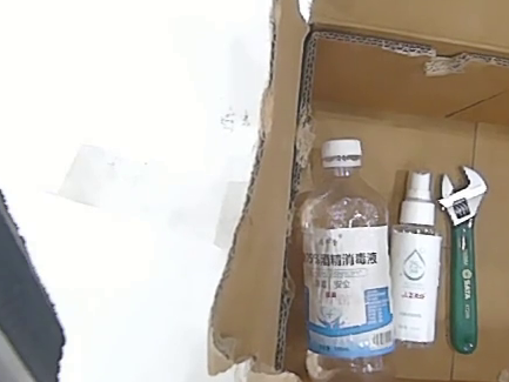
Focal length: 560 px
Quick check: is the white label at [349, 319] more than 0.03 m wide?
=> Yes.
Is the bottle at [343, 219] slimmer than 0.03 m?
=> No.
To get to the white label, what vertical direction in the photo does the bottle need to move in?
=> Down.
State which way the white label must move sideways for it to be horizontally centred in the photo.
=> Left.
